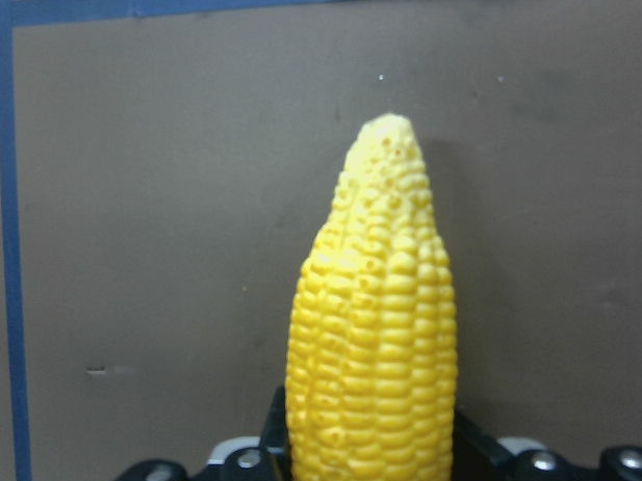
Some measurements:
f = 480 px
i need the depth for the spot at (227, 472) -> 4.2 inches.
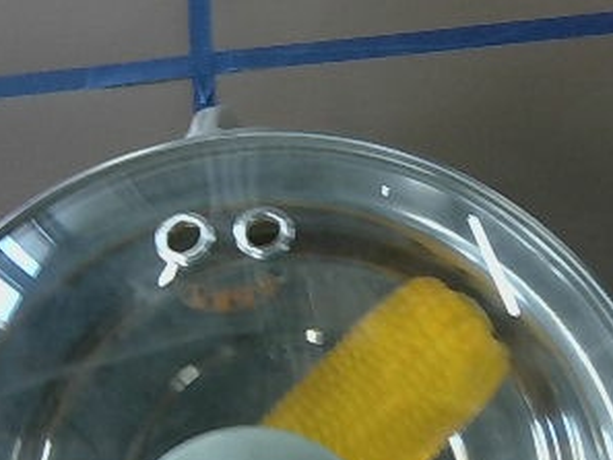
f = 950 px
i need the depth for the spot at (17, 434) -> 12.7 inches.
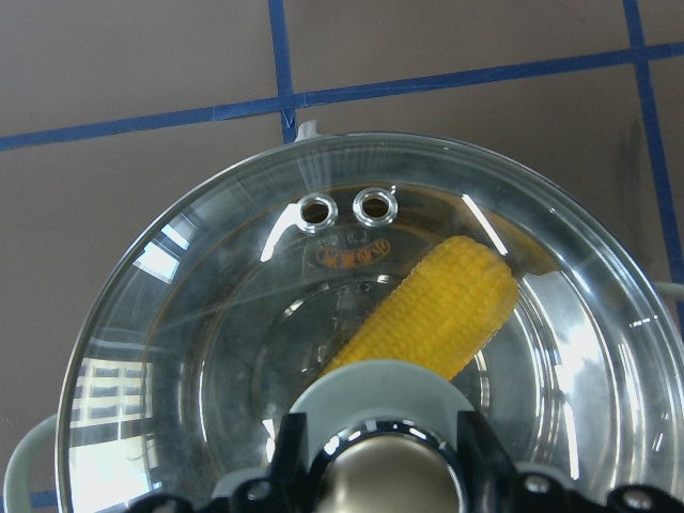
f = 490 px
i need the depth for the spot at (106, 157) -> 13.1 inches.
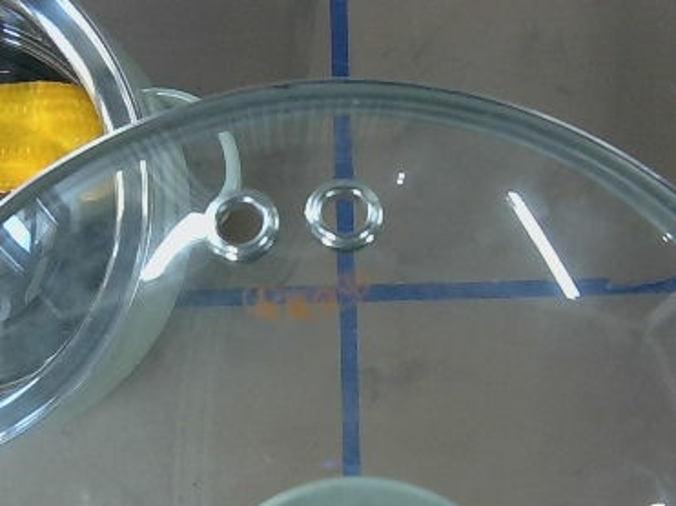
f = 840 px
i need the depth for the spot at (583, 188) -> 7.9 inches.
